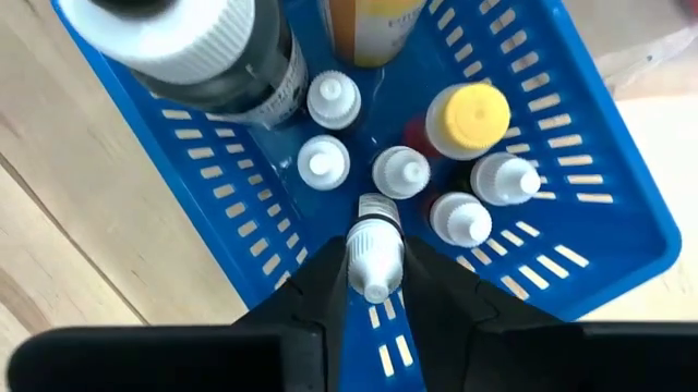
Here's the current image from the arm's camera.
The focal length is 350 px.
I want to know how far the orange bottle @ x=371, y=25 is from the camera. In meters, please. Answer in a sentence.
The distance from the camera to the orange bottle @ x=371, y=25 is 0.095m.
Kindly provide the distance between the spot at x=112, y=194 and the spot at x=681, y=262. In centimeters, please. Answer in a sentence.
Measured point to point, the spot at x=112, y=194 and the spot at x=681, y=262 are 25.2cm apart.
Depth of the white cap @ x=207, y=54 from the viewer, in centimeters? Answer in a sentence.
The estimated depth of the white cap @ x=207, y=54 from the camera is 5.8cm.
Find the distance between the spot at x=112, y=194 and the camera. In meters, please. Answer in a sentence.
In this image, the depth of the spot at x=112, y=194 is roughly 0.154m.
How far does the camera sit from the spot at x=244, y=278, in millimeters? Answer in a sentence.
The spot at x=244, y=278 sits 98mm from the camera.
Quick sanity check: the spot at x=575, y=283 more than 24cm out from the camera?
Nope.
